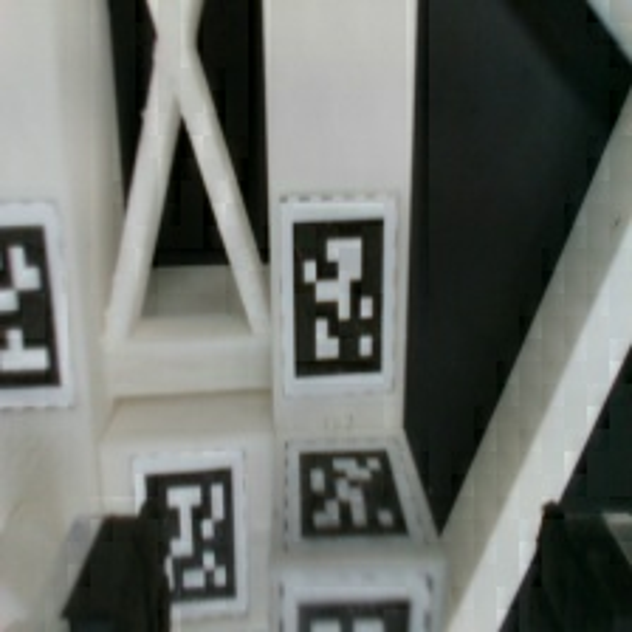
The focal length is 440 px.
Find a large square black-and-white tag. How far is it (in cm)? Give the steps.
Position in the image: (339, 255)
Edges: (283, 296), (393, 296)
Apparent size = 393 - 283 = 110 px
Actual size ~ 2.4 cm
Distance from the camera = focal length * actual size / apparent size = 440 * 2.4 / 110 = 9.6 cm
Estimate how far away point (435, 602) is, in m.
0.078
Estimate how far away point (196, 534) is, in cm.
10.6
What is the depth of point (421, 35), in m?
0.184
